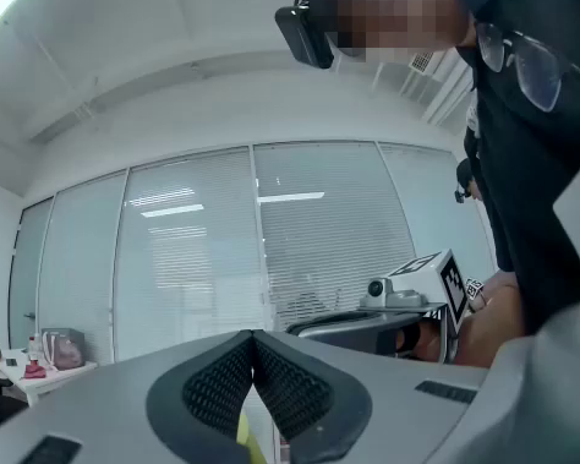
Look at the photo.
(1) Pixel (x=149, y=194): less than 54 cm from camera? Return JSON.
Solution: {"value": false}
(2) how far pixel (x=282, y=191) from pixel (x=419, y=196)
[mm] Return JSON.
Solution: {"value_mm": 1143}
